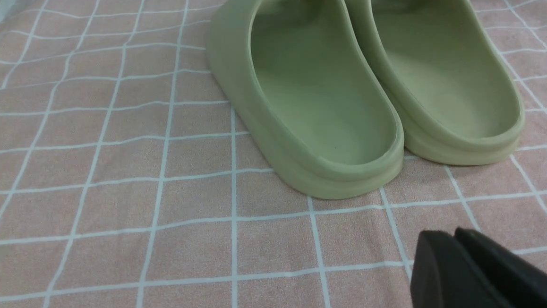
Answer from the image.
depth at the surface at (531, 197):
260 mm.
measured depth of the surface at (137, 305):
217 mm.
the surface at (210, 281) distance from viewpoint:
225 mm.
